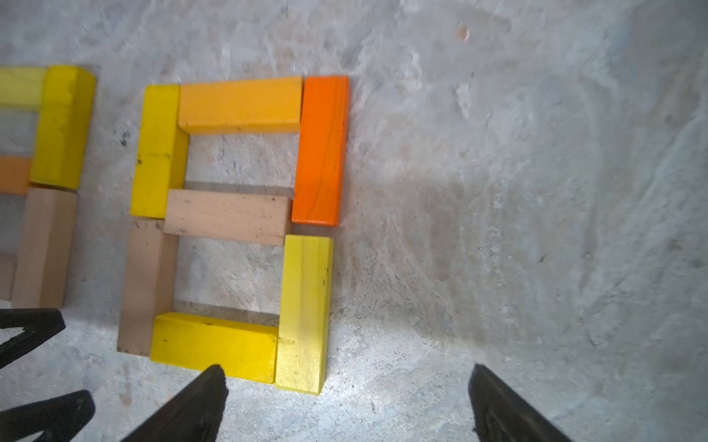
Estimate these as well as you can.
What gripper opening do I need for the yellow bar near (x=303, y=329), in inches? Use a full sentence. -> The yellow bar near (x=303, y=329) has a width of 1.2 inches.
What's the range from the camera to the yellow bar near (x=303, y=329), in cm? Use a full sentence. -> Relative to the camera, the yellow bar near (x=303, y=329) sits at a depth of 15.7 centimetres.
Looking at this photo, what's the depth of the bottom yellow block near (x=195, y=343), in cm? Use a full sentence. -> In camera coordinates, the bottom yellow block near (x=195, y=343) has a depth of 16.8 centimetres.
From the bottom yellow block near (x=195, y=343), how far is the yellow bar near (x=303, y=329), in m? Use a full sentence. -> The distance separating the bottom yellow block near (x=195, y=343) and the yellow bar near (x=303, y=329) is roughly 0.077 metres.
